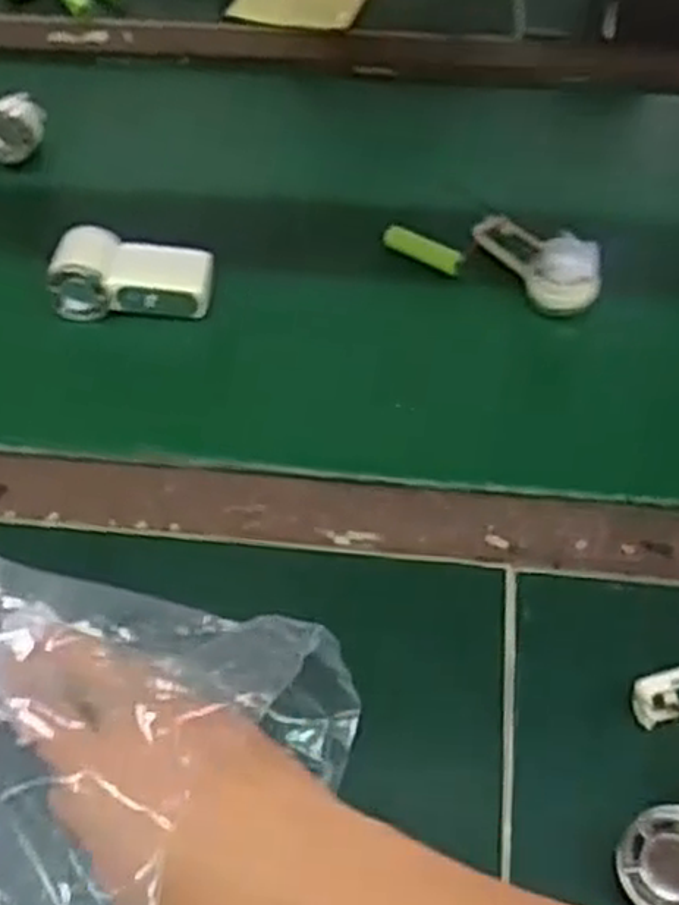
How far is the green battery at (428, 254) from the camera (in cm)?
66.6
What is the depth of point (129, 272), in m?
0.626
